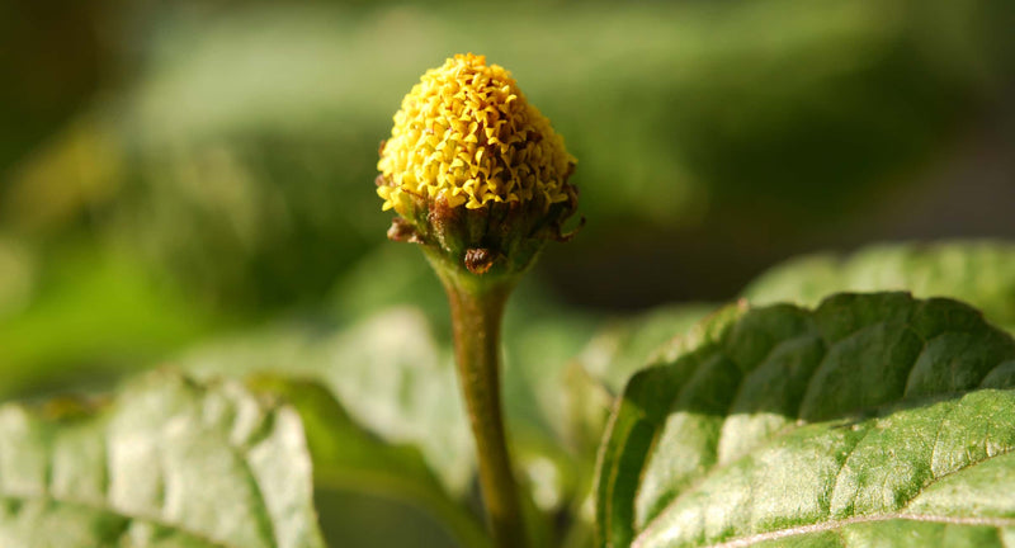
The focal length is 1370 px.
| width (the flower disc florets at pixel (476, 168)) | 1.4 cm. |
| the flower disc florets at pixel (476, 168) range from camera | 8.6 cm. |
